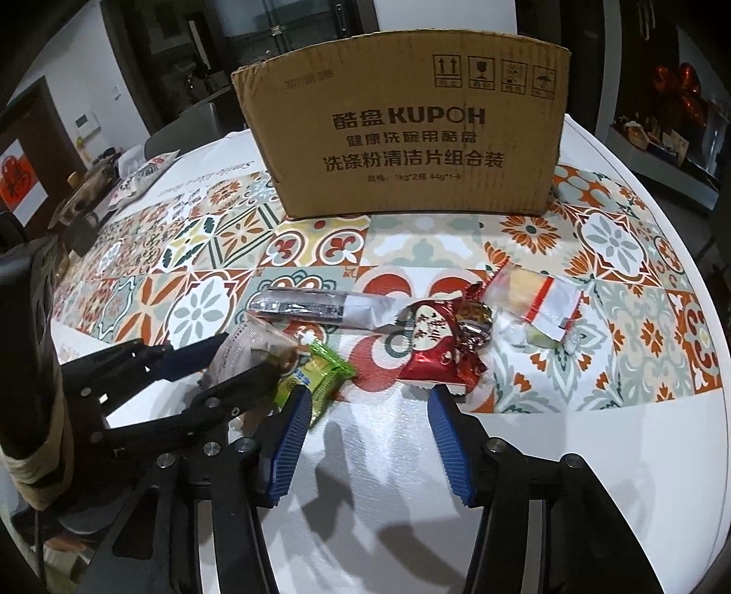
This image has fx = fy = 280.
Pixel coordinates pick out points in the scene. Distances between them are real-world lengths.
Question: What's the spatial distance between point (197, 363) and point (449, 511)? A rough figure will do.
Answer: I get 16 cm.

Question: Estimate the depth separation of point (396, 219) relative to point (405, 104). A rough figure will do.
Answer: About 8 cm.

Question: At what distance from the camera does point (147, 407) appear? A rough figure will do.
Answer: Point (147, 407) sits about 17 cm away.

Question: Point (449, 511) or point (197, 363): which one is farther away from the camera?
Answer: The more distant is point (197, 363).

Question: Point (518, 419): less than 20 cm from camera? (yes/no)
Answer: yes

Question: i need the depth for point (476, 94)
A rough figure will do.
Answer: The depth is 13 cm.

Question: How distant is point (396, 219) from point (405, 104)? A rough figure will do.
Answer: Approximately 10 cm.

